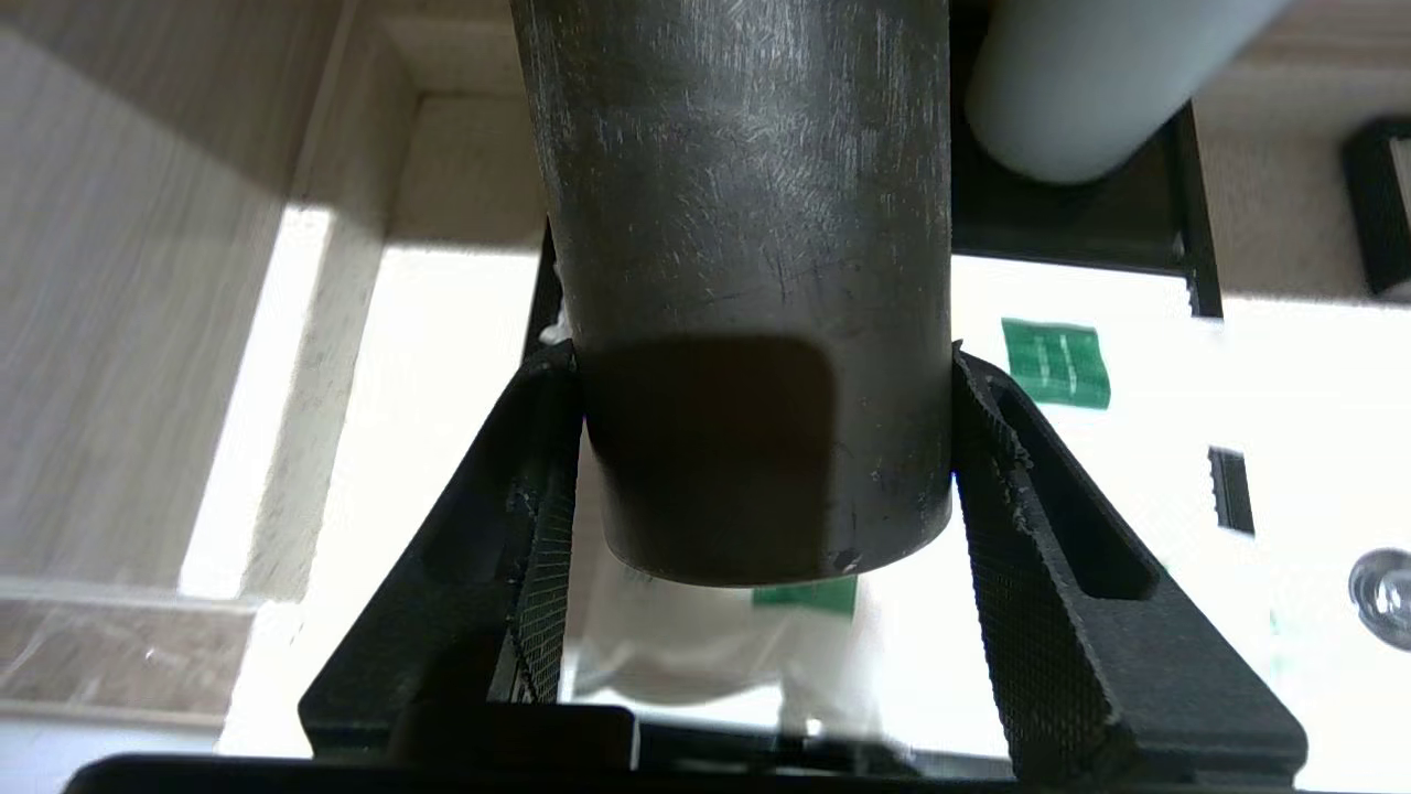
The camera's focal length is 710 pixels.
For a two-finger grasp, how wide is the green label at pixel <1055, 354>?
Around 0.029 metres, I'd say.
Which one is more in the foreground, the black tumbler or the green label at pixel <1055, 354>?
The black tumbler is nearer the lens.
